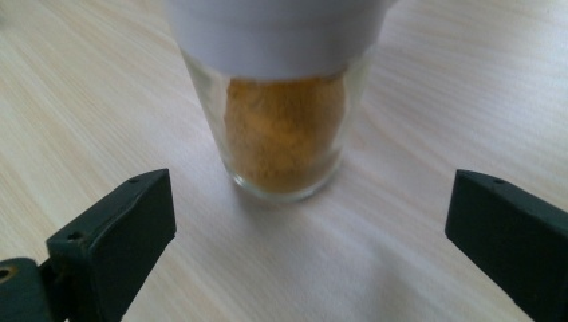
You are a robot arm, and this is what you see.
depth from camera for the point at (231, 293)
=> about 9.5 cm
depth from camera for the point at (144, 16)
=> about 17.9 cm
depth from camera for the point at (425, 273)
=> about 9.8 cm
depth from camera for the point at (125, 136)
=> about 13.0 cm
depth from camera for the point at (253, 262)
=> about 10.0 cm
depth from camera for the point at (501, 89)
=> about 14.1 cm
